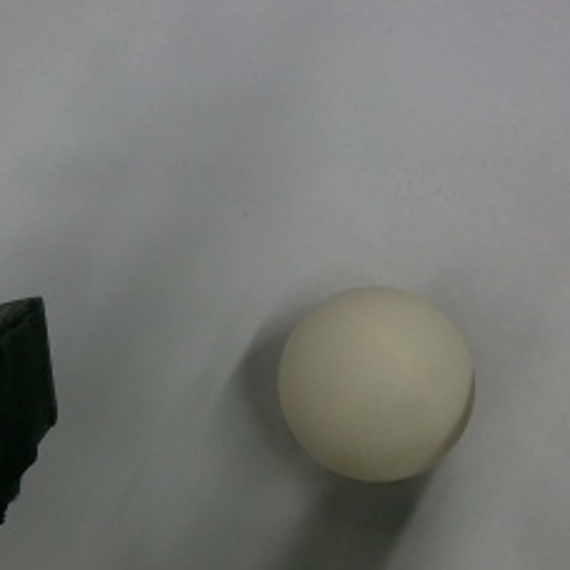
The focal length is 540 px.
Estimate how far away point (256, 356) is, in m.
0.135
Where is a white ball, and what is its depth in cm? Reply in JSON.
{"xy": [376, 368], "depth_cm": 9.8}
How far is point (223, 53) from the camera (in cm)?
15.3
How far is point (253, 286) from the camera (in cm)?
13.9
